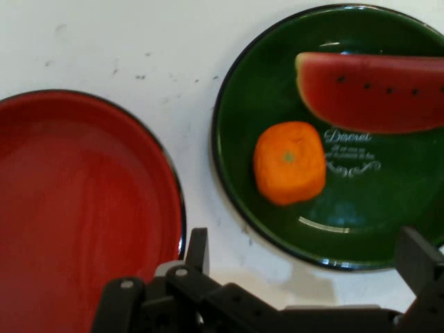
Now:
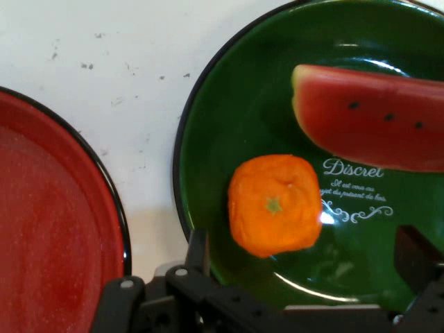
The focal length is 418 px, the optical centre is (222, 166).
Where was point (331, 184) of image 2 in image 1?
[332, 148]
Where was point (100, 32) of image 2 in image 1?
[148, 51]
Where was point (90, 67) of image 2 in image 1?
[142, 78]
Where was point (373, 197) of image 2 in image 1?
[364, 155]
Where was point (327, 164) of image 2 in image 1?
[327, 134]
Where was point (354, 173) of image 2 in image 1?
[349, 138]
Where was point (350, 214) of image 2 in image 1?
[348, 169]
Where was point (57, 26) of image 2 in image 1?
[116, 50]
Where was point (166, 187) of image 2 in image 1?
[206, 161]
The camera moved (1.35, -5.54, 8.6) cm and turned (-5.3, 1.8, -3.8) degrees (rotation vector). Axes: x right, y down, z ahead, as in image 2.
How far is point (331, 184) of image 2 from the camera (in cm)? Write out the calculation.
In image 1: (332, 148)
Lens distortion: small
With the camera's turn undone = (332, 148) rotated by (5.3, -1.8, 3.8) degrees = (321, 116)
Shift in y = 116 - 184 = -68 px
Pixels from centre = 116 - 166 = -50 px
Depth = (focal length × move down - pixels from centre × move ahead) / shift = (418 × (-5.54) - (-50) × 8.6) / (-68) = (-2315.72 - (-430)) / (-68) = -1885.72 / (-68) = 27.7 cm
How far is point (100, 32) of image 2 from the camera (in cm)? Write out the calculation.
In image 1: (148, 51)
Lens distortion: small
With the camera's turn undone = (148, 51) rotated by (5.3, -1.8, 3.8) degrees = (141, 2)
Shift in x = 141 - 100 = 41 px
Pixels from centre = 141 - 222 = -81 px
Depth = (focal length × move right - pixels from centre × move ahead) / shift = (418 × 1.35 - (-81) × 8.6) / 41 = (564.3 - (-696.6)) / 41 = 1260.9 / 41 = 30.8 cm
